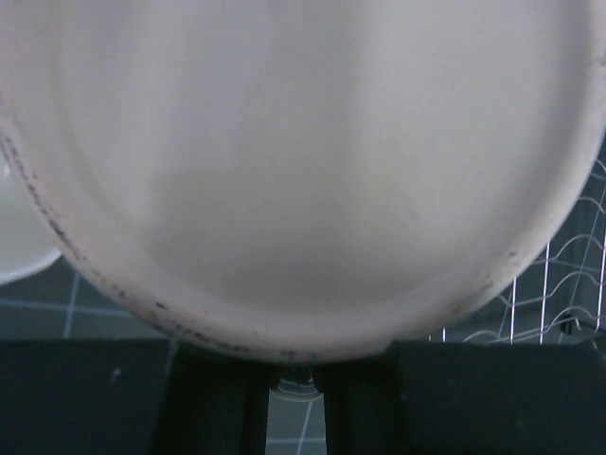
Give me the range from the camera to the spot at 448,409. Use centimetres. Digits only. 3.1
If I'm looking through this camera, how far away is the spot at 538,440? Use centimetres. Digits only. 2.9
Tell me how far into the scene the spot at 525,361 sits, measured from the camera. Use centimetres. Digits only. 3.4
